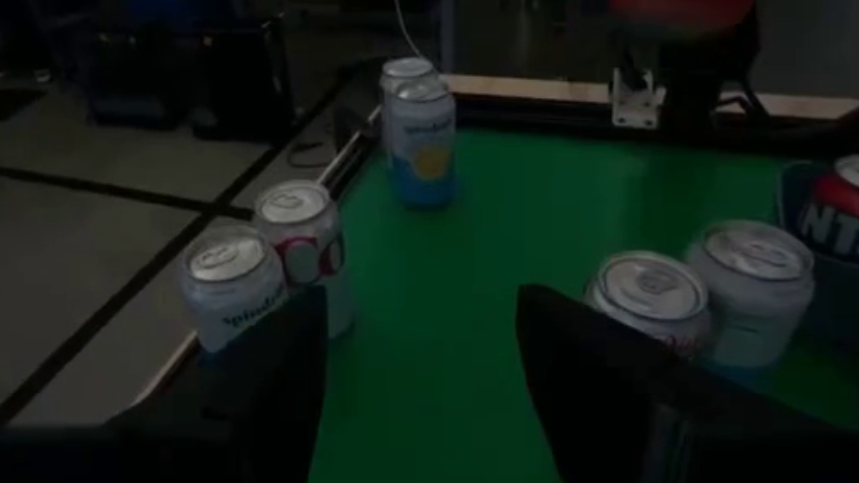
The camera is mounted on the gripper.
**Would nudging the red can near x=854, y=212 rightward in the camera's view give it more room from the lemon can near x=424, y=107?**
yes

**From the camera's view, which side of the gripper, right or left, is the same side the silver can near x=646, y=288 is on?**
right

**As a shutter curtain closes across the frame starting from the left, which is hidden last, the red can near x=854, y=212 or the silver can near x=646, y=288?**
the red can

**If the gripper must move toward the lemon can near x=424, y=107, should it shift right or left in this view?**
right

